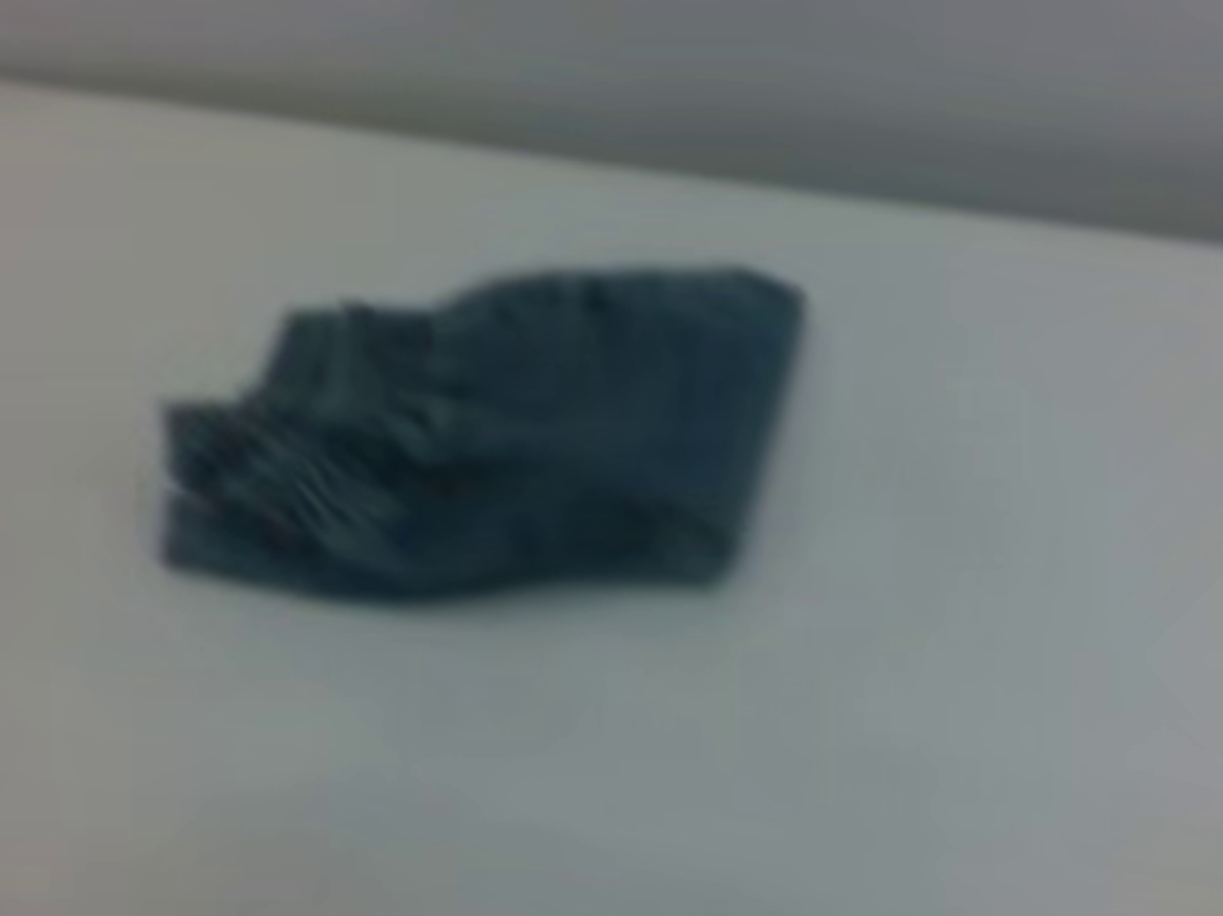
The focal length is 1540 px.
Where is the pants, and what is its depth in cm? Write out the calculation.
Location: (522, 433)
Edges: (168, 456), (777, 419)
Size in the image = √((777 - 168)² + (456 - 419)²) = 610 px
Physical size ≈ 28.3 cm
Depth = focal length · physical size / size in the image = 1540 · 28.3 / 610 = 71.4 cm
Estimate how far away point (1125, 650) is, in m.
0.615
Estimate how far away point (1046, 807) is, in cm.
57.5
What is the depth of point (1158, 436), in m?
0.684
